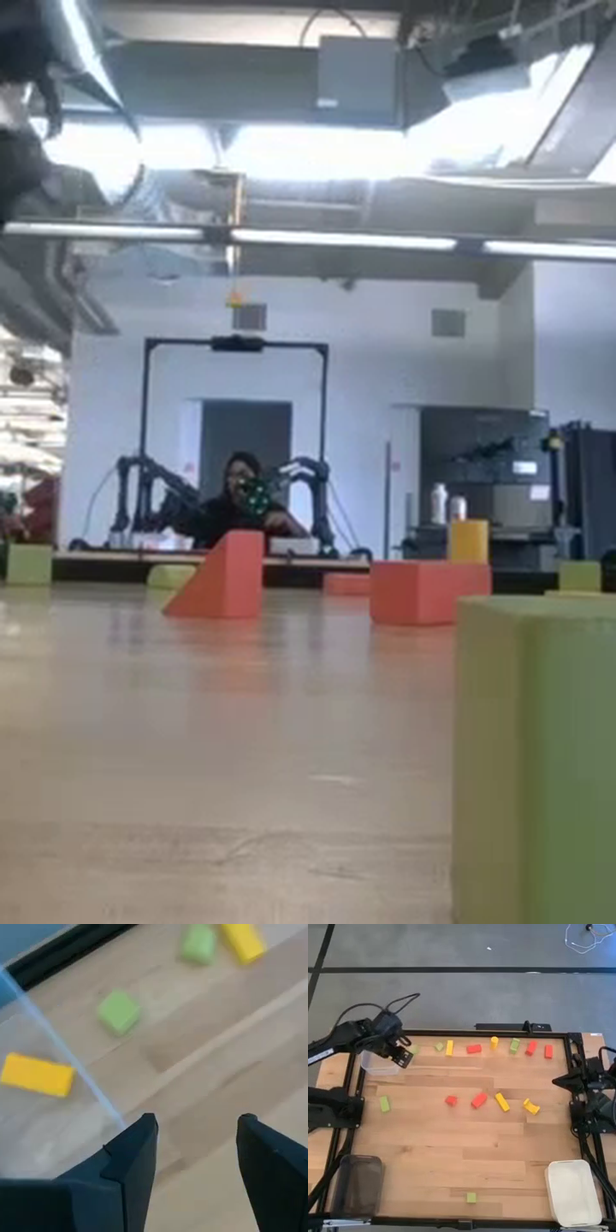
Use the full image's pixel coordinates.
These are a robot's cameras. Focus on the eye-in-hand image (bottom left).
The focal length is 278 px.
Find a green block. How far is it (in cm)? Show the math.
Location: (119, 1011)
Edge pixels: (105, 1026), (132, 998)
Size in pixels = √((132 − 105)² + (1026 − 998)²) = 39 px
Physical size ≈ 3.7 cm
Depth = focal length × physical size / size in pixels = 278 × 3.7 / 39 = 26.4 cm
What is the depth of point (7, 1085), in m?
0.266
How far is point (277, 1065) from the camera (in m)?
0.289
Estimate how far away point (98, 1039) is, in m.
0.278
